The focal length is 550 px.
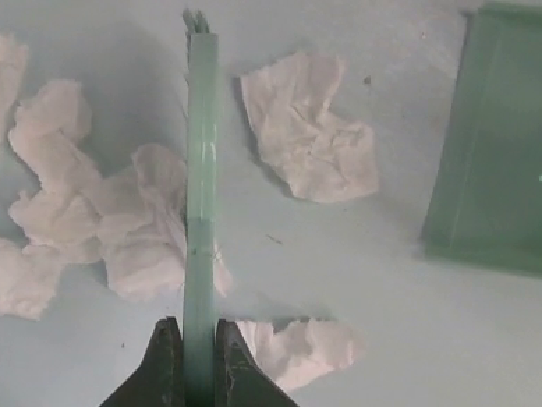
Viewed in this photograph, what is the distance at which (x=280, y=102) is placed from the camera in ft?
1.054

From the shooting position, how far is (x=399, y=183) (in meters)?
0.335

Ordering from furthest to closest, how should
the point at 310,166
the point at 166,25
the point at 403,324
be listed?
the point at 403,324
the point at 310,166
the point at 166,25

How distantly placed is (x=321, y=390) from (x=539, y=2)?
0.259 metres

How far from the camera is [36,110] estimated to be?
30.7 centimetres

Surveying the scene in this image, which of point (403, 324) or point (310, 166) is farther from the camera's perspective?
point (403, 324)

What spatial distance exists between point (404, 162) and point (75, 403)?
257mm

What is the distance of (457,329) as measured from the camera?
13.92 inches

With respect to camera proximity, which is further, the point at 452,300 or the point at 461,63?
the point at 452,300

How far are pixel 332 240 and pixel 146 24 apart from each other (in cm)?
16.4

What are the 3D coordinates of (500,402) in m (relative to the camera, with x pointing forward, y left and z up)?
(0.365, -0.151, -0.131)

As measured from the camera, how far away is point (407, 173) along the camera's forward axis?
33.5 cm

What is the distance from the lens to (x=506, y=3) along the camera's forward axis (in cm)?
32.6

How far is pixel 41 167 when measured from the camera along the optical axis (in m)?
0.312

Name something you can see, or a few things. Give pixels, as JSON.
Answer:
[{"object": "brush", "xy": [201, 156]}]

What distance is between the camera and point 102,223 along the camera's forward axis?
0.321 m

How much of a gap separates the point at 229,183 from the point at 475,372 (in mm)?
202

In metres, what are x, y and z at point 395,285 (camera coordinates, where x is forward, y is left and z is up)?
(0.345, -0.076, -0.051)
